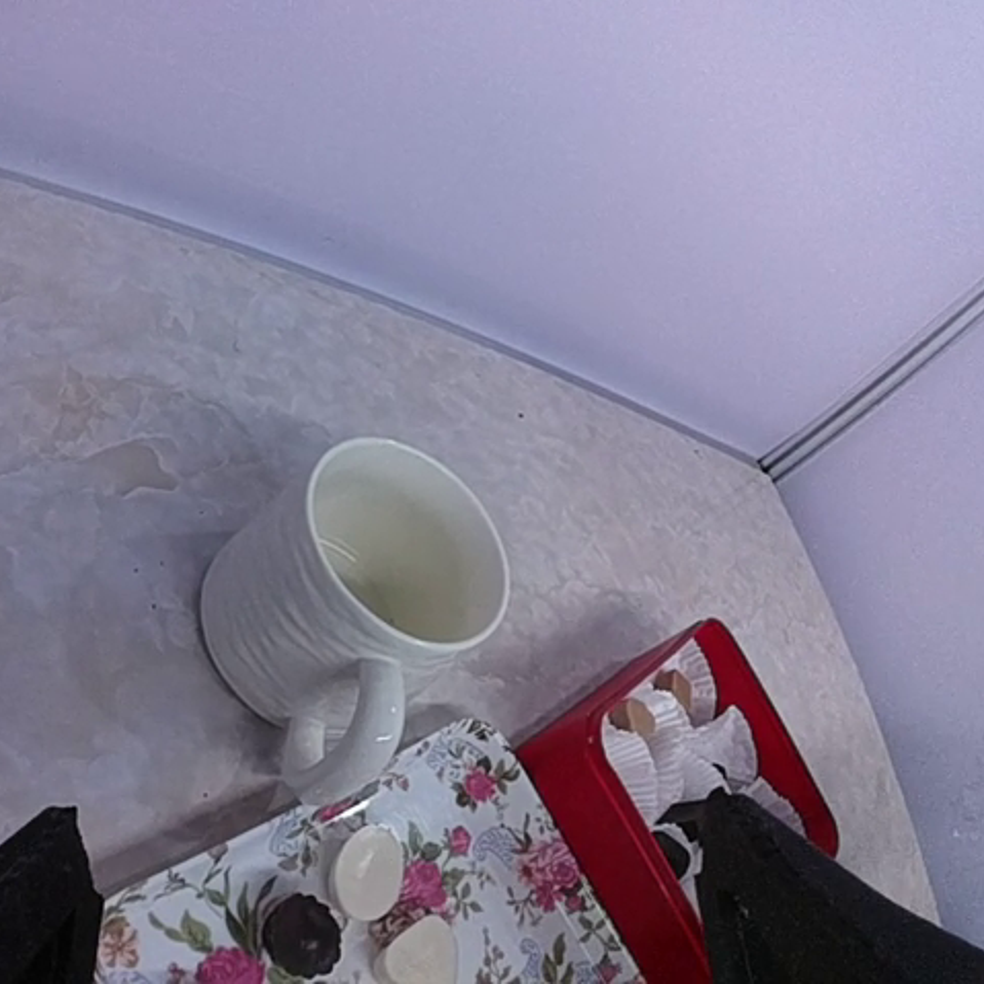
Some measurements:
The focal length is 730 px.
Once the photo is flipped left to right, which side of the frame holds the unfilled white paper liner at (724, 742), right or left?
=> left
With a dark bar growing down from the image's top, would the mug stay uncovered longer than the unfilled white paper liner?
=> no
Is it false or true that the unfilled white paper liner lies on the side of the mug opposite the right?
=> false
